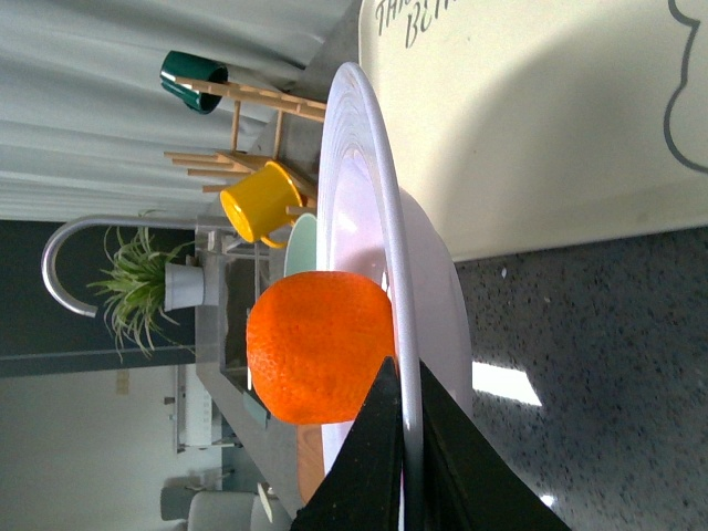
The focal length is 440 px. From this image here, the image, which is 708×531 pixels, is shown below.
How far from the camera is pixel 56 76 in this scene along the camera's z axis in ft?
2.09

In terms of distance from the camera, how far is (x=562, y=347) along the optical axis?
0.22 m

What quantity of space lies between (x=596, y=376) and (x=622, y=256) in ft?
0.19

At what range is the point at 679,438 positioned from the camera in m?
0.17

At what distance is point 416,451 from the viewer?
70 millimetres

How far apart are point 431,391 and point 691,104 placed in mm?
161

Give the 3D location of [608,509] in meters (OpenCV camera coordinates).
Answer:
(0.115, 0.108, 0.197)

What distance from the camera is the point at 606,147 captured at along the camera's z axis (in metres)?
0.19

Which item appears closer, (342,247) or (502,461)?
(502,461)

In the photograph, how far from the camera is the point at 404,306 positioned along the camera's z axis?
0.08 meters

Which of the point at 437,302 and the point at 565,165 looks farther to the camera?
the point at 565,165

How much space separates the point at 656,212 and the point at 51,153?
3.496ft

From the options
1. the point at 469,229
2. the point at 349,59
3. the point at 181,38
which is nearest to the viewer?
the point at 469,229

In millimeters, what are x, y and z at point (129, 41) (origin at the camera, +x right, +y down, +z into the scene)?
(-281, -288, 546)

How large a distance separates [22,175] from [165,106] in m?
0.53

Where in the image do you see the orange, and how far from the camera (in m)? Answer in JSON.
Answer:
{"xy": [315, 349], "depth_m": 0.153}

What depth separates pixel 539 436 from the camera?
23.3 cm

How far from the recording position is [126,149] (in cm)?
87.9
